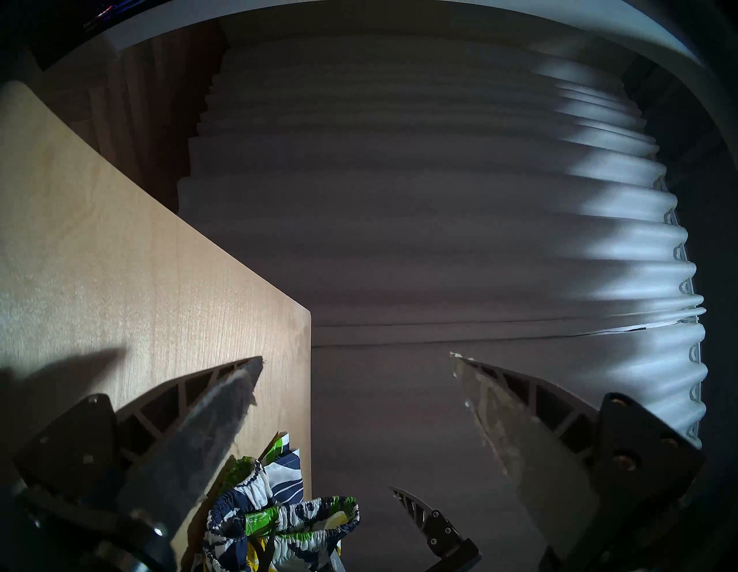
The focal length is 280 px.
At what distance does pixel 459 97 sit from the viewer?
136.0cm

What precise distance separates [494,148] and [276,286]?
3.945ft

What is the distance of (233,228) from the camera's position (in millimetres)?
1167

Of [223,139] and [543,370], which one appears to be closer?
[543,370]

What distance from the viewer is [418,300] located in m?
1.122

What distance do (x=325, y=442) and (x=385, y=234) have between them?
2.787 ft

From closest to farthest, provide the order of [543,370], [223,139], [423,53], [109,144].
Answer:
[109,144] → [543,370] → [223,139] → [423,53]

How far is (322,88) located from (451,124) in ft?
2.223

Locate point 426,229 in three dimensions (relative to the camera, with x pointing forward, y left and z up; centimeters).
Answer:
(118.2, -26.9, 23.2)

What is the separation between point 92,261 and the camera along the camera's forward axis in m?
0.107

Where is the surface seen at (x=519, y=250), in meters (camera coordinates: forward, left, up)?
(1.177, -0.680, 0.146)

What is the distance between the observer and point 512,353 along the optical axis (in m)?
1.096

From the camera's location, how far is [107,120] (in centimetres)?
73.1

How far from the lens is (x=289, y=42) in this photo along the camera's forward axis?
1455 mm

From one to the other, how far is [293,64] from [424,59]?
2.416ft

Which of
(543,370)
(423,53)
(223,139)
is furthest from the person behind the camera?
(423,53)

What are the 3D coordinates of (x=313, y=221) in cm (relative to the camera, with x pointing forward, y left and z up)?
(117.7, 21.2, 26.3)

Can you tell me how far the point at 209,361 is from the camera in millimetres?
208

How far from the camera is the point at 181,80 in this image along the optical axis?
1.126 meters

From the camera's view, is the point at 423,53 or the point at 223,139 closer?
the point at 223,139

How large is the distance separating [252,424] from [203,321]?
143 mm

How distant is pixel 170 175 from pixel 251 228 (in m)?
0.446

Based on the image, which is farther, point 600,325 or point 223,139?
point 223,139
